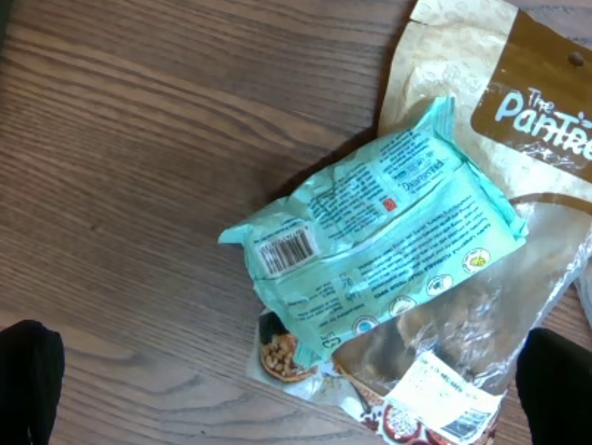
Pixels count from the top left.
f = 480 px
If I add a logo on one half, which half makes it overlap the teal packet at pixel (x=398, y=221), right or left?
A. right
B. left
=> A
Would the teal packet at pixel (x=398, y=221) survive a crop that discards the left half of the image?
A. yes
B. no
=> A
